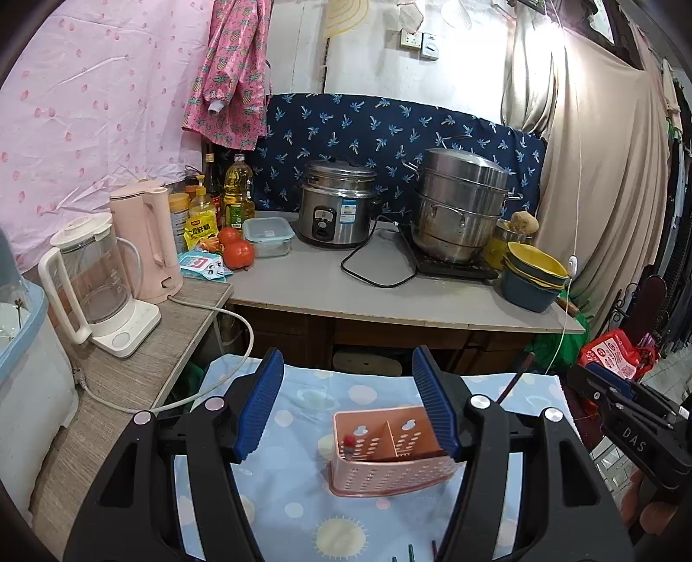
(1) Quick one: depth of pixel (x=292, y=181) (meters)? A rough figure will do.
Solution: 1.04 m
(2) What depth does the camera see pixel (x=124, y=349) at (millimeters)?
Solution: 321 mm
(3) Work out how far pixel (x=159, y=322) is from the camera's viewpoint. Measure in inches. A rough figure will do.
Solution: 17 in
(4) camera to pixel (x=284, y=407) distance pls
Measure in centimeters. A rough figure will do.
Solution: 39 cm
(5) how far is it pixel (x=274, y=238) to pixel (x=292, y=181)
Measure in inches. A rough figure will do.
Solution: 17 in
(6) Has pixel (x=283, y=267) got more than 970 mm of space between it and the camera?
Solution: no
